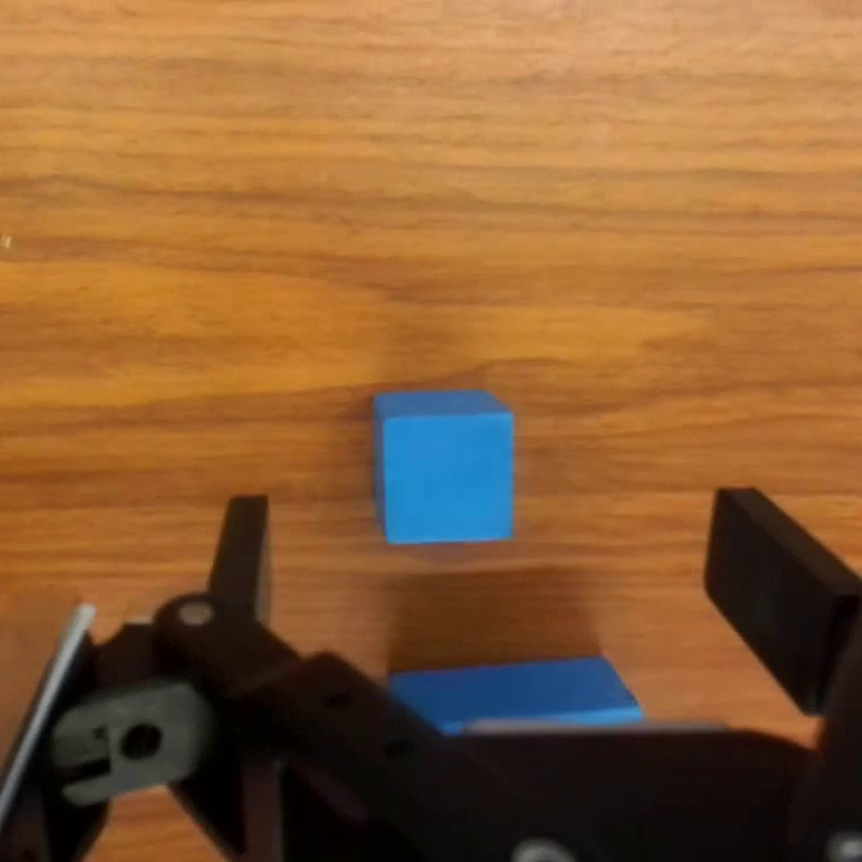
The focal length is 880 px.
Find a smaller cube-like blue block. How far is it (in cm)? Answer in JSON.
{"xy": [439, 429], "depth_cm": 19.6}
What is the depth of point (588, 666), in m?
0.24
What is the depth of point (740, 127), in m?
0.21
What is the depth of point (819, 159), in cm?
21.1
